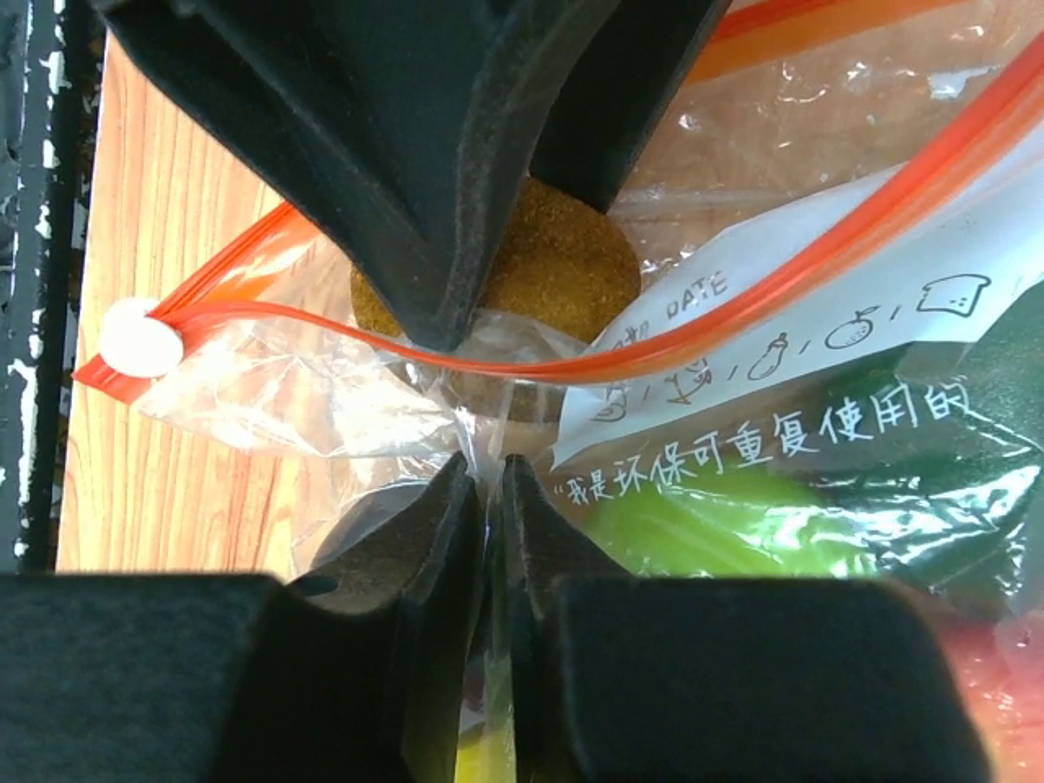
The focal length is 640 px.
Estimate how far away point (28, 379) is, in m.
0.20
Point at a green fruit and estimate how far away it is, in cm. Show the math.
Position in the image: (741, 522)
Opposite edges: (584, 522), (850, 522)
Apparent size = 850 − 584 = 266 px
Real size ≈ 6.6 cm
Distance = focal length × real size ÷ apparent size = 640 × 6.6 ÷ 266 = 15.9 cm
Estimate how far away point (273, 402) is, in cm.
18.9
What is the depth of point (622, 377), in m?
0.13
